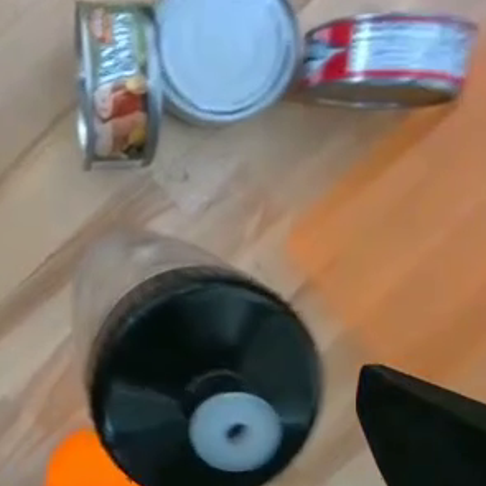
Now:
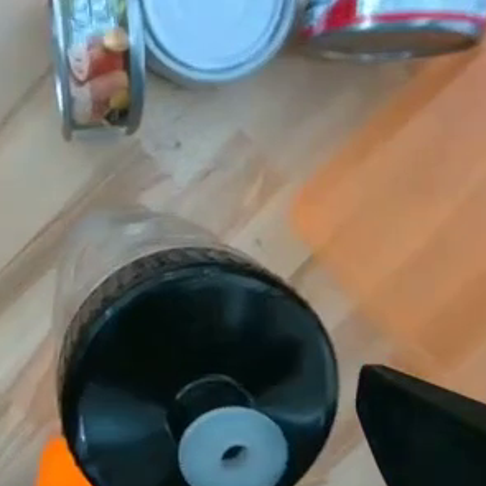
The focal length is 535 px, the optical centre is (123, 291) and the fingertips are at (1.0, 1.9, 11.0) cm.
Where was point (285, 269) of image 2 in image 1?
[282, 293]
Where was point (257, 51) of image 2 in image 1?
[261, 97]
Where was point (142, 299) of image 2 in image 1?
[160, 307]
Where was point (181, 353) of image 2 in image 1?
[194, 349]
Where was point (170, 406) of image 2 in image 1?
[183, 396]
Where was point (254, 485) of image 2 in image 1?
[254, 458]
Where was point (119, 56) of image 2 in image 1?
[139, 99]
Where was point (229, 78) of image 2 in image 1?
[235, 119]
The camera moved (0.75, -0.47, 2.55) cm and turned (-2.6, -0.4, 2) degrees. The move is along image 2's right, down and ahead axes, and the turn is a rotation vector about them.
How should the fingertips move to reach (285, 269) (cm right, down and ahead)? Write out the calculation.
Match in image 1: (282, 293)
Lens distortion: small
Without the rotation = (282, 293) rotated by (2.6, 0.4, -2) degrees = (286, 263)
Parallax in y = 263 - 269 = -6 px, too small to triangulate
Depth by eye ≈ 33.2 cm
Right of the camera = (x - centre x) · depth / focal length = (285 - 123) · 33.2 / 535 = 10.1 cm
Down from the camera = (y - centre y) · depth / focal length = (269 - 291) · 33.2 / 535 = -1.4 cm
Offset = (right, down, depth) - fingertips = (10.1, -1.4, 33.2) - (1.0, 1.9, 11.0) = (9.1, -3.3, 22.2) cm
Between the fingers? no
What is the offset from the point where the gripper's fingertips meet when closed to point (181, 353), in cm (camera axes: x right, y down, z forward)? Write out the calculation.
Match in image 1: (194, 349)
Lens distortion: small
Without the rotation = (194, 349) rotated by (2.6, 0.4, -2) degrees = (199, 322)
Parallax in y = 322 - 353 = -31 px
Pixels from centre = 322 - 291 = 31 px
Depth = (focal length · move down - pixels from centre · move ahead) / parallax = (535 · (-0.47) - 31 · 2.55) / (-31) = (-251.45 - 79.05) / (-31) = -330.5 / (-31) = 10.7 cm
Right of the camera = (x - centre x) · depth / focal length = (181 - 123) · 10.7 / 535 = 1.2 cm
Down from the camera = (y - centre y) · depth / focal length = (353 - 291) · 10.7 / 535 = 1.2 cm
Offset = (right, down, depth) - fingertips = (1.2, 1.2, 10.7) - (1.0, 1.9, 11.0) = (0.2, -0.7, -0.3) cm
Between the fingers? yes
